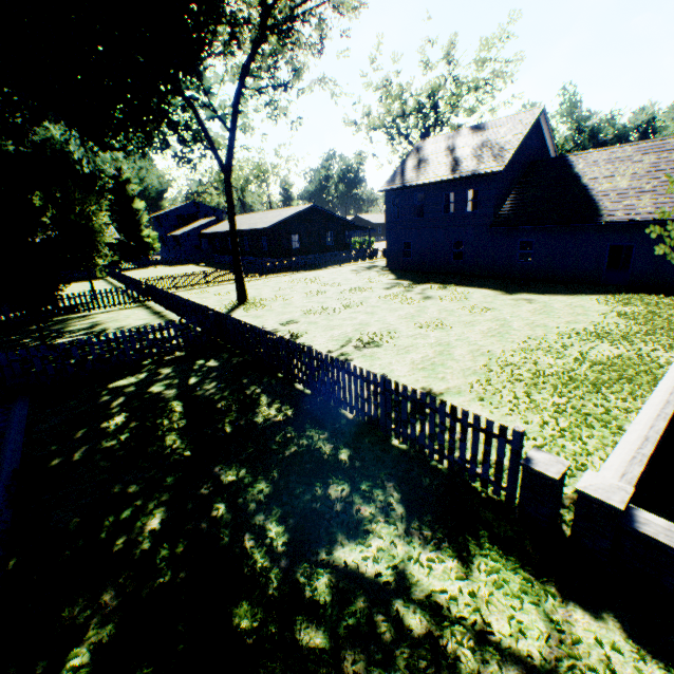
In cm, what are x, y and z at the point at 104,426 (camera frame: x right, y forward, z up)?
(-537, 780, -206)

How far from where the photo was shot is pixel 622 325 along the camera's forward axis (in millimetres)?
12326

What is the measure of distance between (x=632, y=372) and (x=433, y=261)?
20.7 m

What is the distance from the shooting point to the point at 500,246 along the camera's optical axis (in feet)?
77.6

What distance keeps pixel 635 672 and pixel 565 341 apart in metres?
9.83

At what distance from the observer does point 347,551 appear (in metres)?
4.42

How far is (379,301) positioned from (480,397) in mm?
11345

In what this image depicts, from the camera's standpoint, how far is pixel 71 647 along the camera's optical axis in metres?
3.56

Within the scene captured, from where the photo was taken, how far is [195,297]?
2352cm

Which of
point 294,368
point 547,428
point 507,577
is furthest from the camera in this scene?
point 294,368

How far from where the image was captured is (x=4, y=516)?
17.4ft

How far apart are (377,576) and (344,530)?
78cm

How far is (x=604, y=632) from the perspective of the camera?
3.40m

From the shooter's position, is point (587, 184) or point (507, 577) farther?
point (587, 184)

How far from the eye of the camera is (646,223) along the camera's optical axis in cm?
1731

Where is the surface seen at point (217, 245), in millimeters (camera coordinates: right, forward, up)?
(-18136, 51166, 13805)

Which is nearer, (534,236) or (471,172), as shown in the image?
(534,236)

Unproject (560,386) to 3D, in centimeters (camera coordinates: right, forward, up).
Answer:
(550, 831, -121)

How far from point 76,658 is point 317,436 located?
430 cm

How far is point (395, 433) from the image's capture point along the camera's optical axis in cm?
651

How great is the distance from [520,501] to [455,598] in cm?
159

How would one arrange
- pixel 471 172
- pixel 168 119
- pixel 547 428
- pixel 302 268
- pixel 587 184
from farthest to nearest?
pixel 302 268, pixel 471 172, pixel 587 184, pixel 168 119, pixel 547 428

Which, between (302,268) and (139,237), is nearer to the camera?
(302,268)
